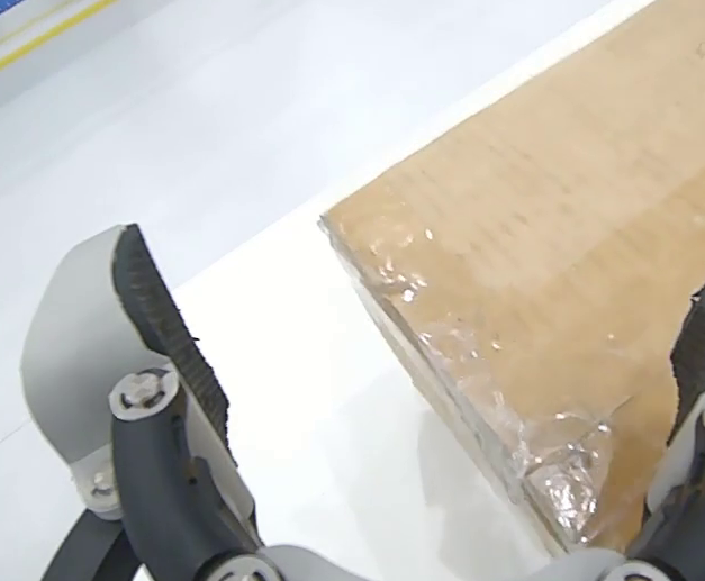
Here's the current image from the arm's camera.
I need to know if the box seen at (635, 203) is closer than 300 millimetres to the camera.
Yes.

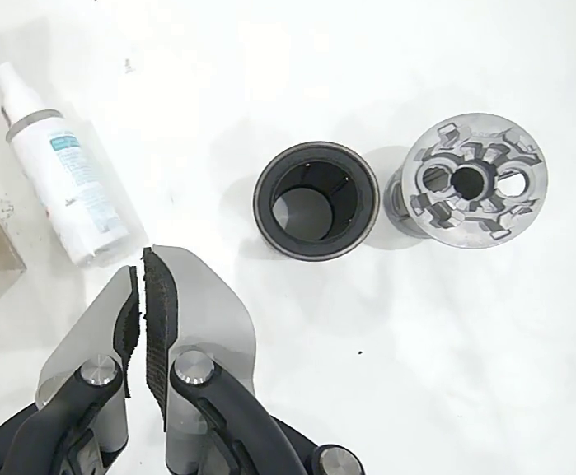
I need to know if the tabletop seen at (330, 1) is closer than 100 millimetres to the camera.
No.

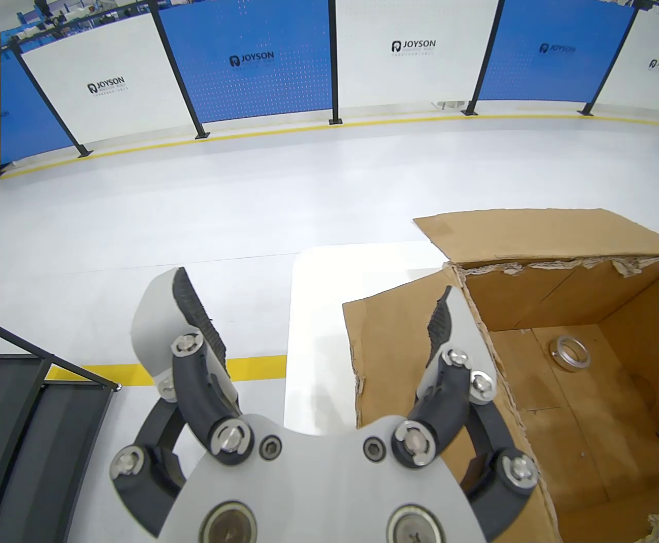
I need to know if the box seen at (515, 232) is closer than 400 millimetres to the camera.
Yes.

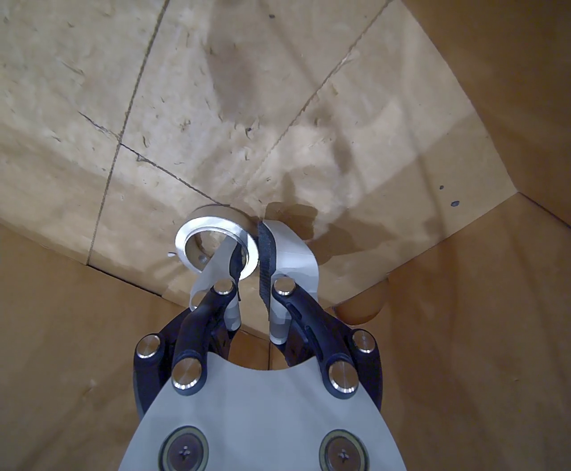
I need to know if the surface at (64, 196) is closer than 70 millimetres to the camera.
No.

